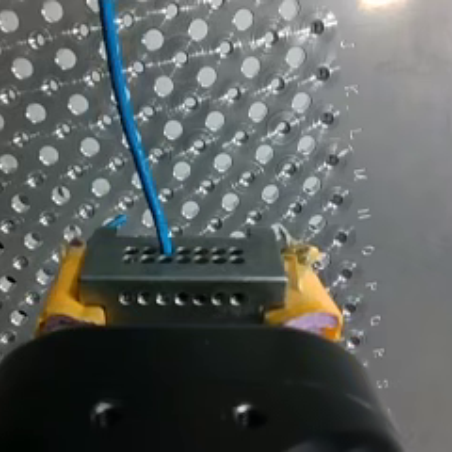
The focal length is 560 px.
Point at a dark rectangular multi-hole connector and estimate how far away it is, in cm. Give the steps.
Pixel: (217, 283)
Opposite edges: (81, 275), (285, 275)
Span in the image = 285 - 81 = 204 px
Real span ≈ 4.5 cm
Distance = focal length · real span / span in the image = 560 · 4.5 / 204 = 12.4 cm
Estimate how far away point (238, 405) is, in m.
0.075
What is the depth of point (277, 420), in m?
0.073
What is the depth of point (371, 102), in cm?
26.0
